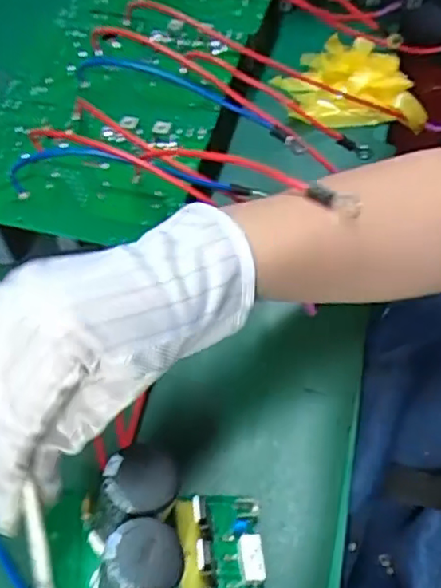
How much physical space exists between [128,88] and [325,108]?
0.16 metres

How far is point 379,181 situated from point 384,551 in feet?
0.96

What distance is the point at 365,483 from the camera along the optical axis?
388 millimetres

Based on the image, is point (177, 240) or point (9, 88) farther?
point (9, 88)

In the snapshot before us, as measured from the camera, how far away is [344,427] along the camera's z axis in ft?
1.20

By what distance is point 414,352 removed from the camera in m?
0.46

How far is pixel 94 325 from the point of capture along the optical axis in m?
0.24

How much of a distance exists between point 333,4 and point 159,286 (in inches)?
14.01

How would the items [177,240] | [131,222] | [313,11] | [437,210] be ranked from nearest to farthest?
[177,240], [437,210], [131,222], [313,11]

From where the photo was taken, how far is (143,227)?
0.38m

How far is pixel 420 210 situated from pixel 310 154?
12.1 cm

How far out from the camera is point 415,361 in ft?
1.51

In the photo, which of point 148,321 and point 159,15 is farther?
point 159,15

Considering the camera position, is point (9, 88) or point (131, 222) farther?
point (9, 88)

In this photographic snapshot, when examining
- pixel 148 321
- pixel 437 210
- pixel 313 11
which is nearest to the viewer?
pixel 148 321

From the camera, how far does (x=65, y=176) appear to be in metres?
0.40

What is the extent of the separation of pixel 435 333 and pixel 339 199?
209 millimetres

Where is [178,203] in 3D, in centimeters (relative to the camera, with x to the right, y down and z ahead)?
(-2.7, -5.7, 39.0)

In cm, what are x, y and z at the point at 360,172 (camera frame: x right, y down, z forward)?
(7.8, -6.8, 35.0)

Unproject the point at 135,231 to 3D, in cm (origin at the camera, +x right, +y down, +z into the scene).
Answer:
(-5.2, -3.8, 37.8)

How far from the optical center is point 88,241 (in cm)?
37.4

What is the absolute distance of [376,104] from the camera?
0.49m
